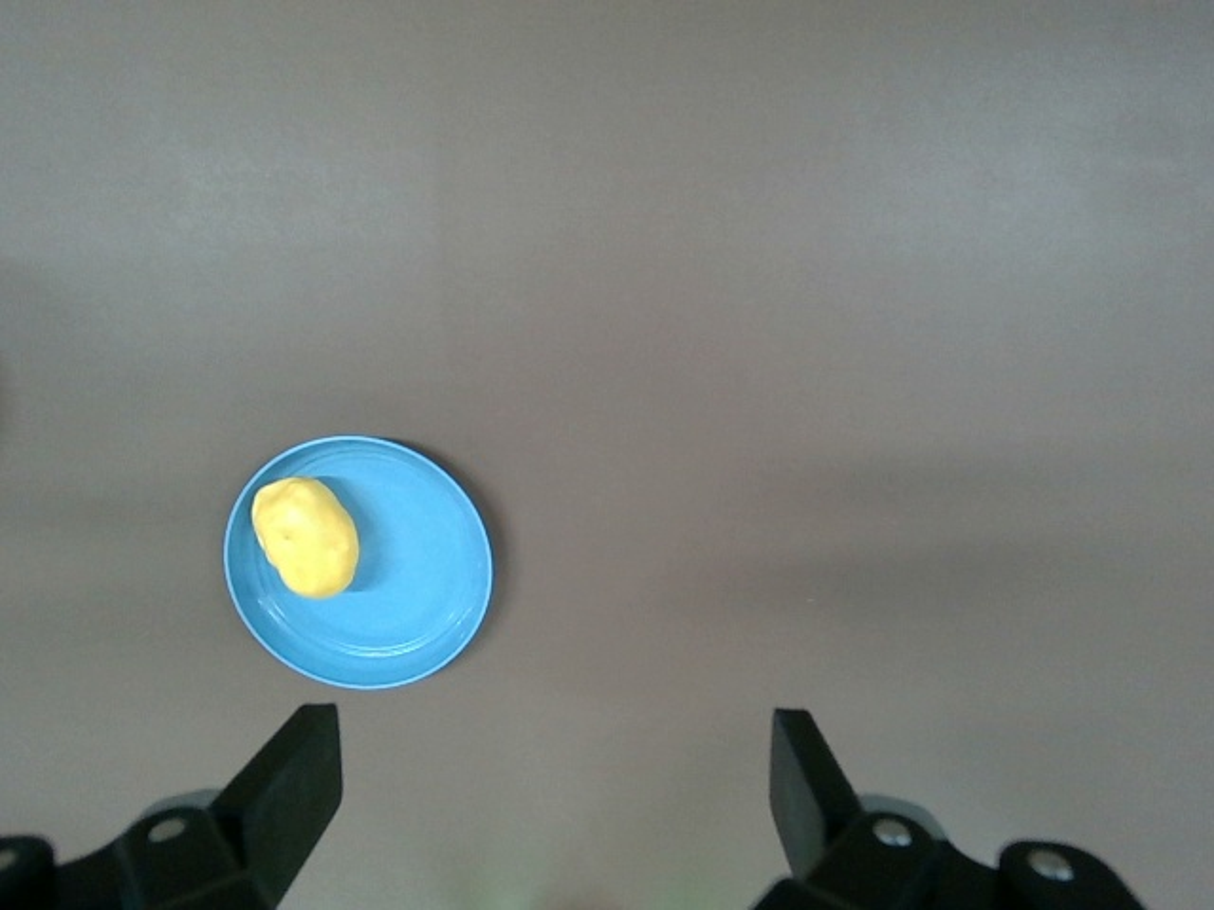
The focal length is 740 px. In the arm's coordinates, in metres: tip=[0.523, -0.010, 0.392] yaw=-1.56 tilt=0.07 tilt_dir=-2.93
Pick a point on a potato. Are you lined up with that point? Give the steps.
Potato: at (304, 537)
Spot straight below the gripper: (585, 444)
Error right in the picture ≈ -0.195 m
Error up in the picture ≈ -0.055 m
Picture right, in the arm's axes = (cos(yaw), sin(yaw)) = (cos(-1.56), sin(-1.56)) = (0.011, -1.000)
Picture up, in the arm's axes = (-sin(yaw), cos(yaw)) = (1.000, 0.011)
Move = error right * picture right + error up * picture up = -0.195 * (0.011, -1.000) + (-0.055) * (1.000, 0.011) = (-0.057, 0.194) m
Target = tip + move = (0.523, -0.010) + (-0.057, 0.194) = (0.466, 0.184) m
Length of the move = sqrt((-0.057)^2 + 0.194^2) = 0.202 m
Lined up (within 0.02 m)? 0.202 >= 0.02, so no
